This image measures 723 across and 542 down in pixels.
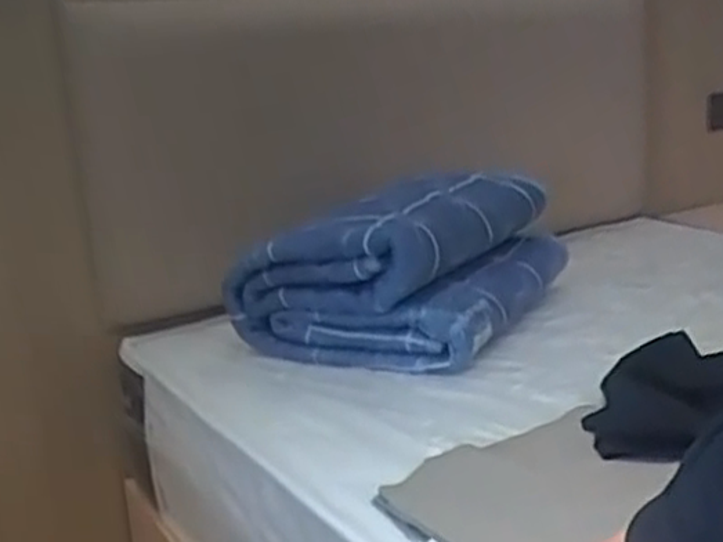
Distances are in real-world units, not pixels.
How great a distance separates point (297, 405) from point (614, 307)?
540 mm

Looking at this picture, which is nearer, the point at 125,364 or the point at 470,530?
the point at 470,530

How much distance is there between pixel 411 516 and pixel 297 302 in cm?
46.6

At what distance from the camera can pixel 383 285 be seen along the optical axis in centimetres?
115.8

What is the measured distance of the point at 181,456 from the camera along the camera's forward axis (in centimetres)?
119.1

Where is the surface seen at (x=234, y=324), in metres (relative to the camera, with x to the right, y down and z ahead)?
(-0.176, 0.074, 1.299)

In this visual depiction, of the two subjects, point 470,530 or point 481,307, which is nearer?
point 470,530

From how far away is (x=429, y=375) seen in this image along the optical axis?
1.167 metres

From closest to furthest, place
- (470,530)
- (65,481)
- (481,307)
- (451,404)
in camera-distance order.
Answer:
(470,530)
(451,404)
(481,307)
(65,481)

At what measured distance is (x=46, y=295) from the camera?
1.334 metres

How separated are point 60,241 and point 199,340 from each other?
248 millimetres

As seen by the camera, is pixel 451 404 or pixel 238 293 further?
pixel 238 293

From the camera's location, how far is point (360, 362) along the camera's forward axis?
121.9 centimetres

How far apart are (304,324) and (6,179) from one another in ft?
1.338

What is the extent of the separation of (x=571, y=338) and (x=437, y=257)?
230 millimetres

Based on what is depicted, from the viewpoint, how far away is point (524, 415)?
102.6 cm

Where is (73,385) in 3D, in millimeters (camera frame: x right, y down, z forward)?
(-454, 180, 1497)

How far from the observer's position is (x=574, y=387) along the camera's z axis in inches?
43.11

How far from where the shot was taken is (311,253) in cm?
119.2

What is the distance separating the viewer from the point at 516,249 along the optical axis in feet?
4.559

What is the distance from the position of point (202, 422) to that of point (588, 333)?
21.17 inches

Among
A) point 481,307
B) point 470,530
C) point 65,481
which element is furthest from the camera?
point 65,481

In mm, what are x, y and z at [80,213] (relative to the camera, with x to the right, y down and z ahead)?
(-353, -72, 1192)
